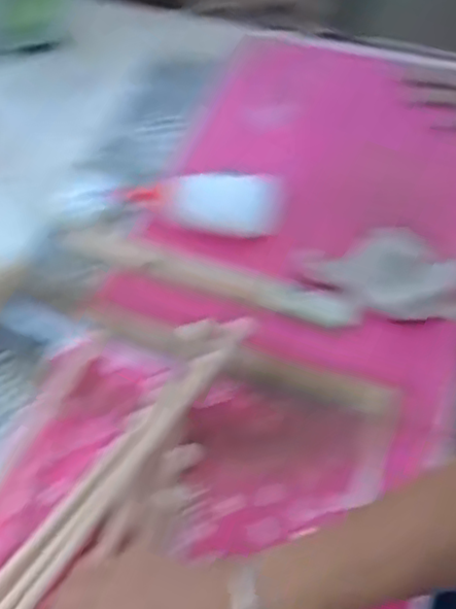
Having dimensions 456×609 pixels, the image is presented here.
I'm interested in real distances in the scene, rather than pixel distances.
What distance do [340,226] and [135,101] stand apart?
0.78 m

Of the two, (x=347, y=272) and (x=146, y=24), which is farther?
(x=146, y=24)

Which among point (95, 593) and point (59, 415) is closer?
point (95, 593)

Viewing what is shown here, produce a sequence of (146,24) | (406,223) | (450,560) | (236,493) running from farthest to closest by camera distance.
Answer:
(406,223)
(146,24)
(236,493)
(450,560)

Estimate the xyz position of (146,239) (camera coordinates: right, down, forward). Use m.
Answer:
(-0.083, -0.066, 0.706)

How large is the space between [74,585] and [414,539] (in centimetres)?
22.4

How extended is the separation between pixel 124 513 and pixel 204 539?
6.5 cm

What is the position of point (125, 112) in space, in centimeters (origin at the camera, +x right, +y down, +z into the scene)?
(-13.0, -24.2, 86.8)

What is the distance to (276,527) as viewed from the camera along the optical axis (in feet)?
1.80

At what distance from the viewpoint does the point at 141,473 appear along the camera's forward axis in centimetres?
55.4

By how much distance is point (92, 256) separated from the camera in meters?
0.69

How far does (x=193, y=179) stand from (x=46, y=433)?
28.8cm

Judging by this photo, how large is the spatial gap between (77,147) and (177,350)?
33.1 centimetres

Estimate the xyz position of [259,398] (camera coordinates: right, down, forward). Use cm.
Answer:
(2.7, 8.0, 60.2)

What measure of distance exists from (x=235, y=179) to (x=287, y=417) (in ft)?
0.81

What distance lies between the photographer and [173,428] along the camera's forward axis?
575mm

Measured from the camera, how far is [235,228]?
71.9 cm

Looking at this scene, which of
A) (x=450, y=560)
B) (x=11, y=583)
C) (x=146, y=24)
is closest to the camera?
(x=450, y=560)

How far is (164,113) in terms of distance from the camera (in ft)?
2.83

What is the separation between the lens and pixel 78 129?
87.0 centimetres

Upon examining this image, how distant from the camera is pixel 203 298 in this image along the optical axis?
68.4 centimetres

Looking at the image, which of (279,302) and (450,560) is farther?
(279,302)

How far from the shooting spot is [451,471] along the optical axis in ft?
1.52
